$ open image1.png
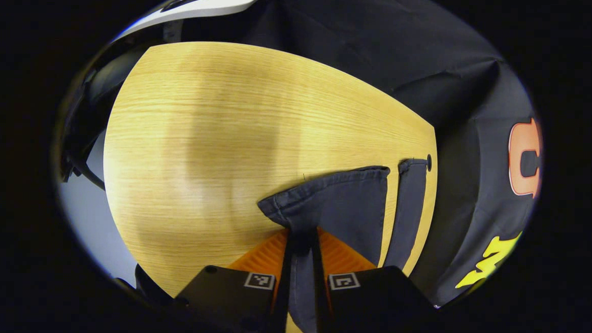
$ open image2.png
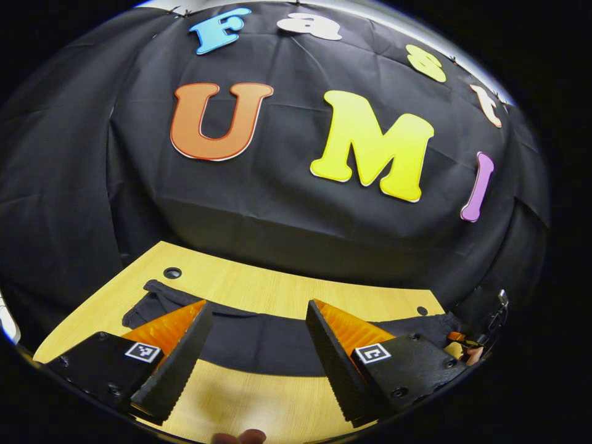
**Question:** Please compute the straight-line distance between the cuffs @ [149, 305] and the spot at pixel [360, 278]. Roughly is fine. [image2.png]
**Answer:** 0.64 m

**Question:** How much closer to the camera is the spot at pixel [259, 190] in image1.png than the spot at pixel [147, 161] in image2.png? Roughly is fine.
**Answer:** 0.35 m

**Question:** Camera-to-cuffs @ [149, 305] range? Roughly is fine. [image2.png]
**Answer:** 0.31 m

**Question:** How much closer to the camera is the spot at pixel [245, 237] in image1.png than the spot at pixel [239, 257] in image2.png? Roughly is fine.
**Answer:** 0.49 m

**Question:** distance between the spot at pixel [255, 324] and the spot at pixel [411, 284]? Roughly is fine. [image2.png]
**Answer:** 0.63 m

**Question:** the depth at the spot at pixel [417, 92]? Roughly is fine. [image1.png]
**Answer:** 0.45 m

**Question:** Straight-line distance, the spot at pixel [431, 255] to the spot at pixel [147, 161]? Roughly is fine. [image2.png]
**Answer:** 1.06 m

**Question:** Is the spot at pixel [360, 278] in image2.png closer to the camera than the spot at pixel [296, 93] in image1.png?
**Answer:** no

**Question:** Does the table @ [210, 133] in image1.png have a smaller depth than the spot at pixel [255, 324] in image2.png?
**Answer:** yes

